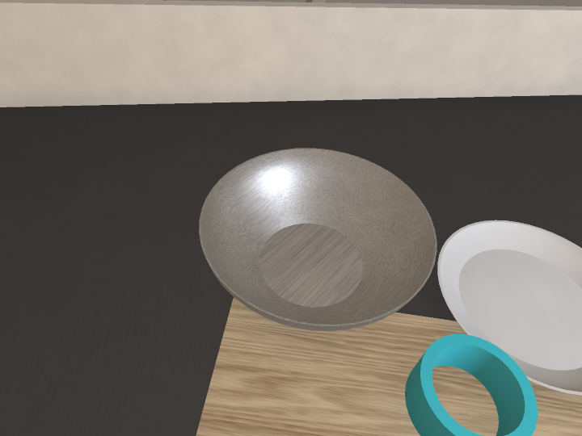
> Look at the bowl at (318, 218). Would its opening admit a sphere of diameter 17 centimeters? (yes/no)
Yes.
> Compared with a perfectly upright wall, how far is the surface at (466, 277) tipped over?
90 deg.
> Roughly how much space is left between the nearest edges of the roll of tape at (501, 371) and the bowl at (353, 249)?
4 centimeters.
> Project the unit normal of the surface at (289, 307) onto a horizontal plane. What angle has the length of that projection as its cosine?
53 deg.
